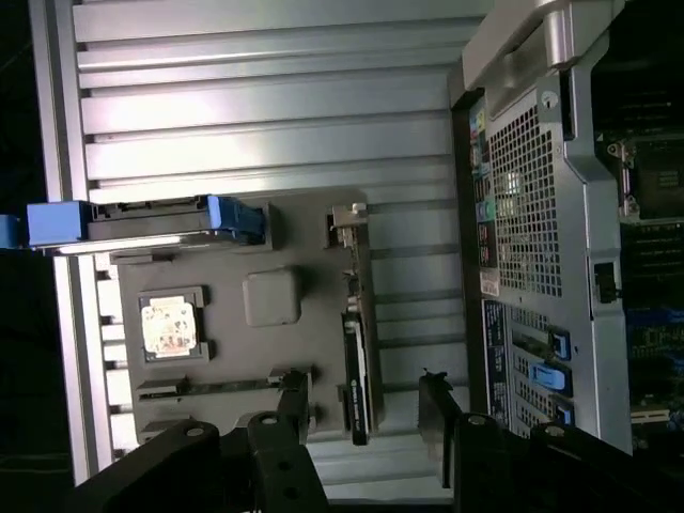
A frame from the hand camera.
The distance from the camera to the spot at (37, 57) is 35.9 cm.
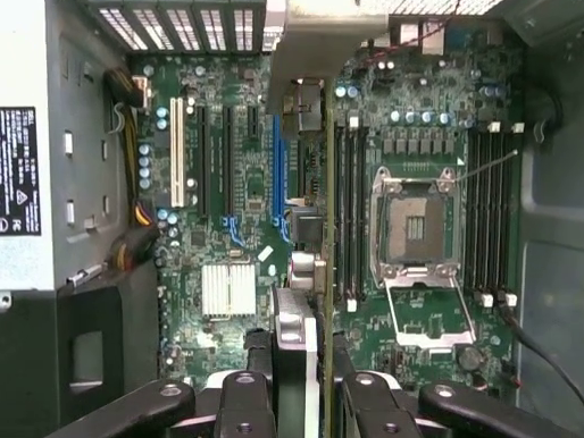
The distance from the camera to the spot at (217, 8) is 26.4 cm.
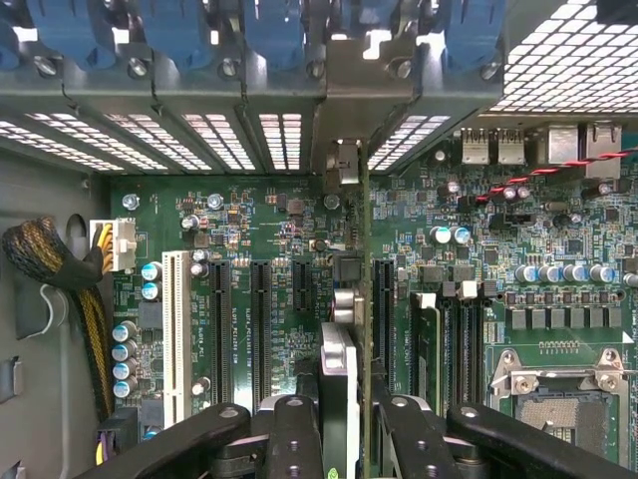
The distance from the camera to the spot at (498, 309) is 20.5 cm.
